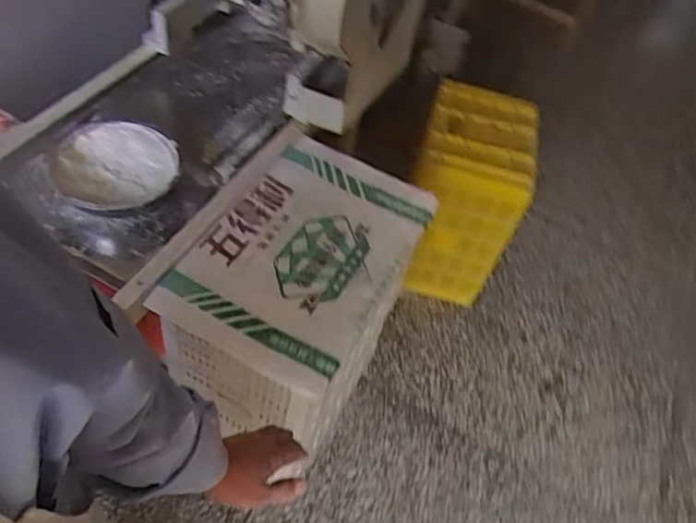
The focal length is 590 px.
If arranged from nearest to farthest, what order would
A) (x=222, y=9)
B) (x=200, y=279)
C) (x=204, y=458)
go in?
(x=204, y=458), (x=200, y=279), (x=222, y=9)

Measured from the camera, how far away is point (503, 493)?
1.512m

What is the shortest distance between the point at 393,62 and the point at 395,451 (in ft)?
3.131

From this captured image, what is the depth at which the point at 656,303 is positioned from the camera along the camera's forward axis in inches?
79.17

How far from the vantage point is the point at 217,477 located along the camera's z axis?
58.0 cm

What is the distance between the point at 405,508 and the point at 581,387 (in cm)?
67.7

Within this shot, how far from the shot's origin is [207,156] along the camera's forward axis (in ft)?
3.998

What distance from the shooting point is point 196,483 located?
566 mm

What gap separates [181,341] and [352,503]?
2.156 feet

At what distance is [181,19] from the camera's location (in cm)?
129.9

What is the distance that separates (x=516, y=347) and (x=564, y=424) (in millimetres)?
260

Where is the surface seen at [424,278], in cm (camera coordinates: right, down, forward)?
(23.1, 5.2, 180.1)

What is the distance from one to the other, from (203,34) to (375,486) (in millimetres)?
1139

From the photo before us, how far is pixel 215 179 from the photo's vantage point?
1209 mm

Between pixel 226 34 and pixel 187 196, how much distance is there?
398 mm

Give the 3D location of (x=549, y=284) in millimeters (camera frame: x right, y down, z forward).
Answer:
(663, 74, 1950)

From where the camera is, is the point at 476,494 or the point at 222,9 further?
the point at 476,494

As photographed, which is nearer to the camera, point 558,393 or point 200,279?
point 200,279

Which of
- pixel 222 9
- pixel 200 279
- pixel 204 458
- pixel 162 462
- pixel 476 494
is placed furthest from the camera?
pixel 476 494

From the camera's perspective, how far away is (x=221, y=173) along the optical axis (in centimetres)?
121.4

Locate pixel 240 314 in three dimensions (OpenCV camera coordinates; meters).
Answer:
(-0.179, 0.088, 0.987)

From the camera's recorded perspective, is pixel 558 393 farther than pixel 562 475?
Yes

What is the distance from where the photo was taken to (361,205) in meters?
1.165
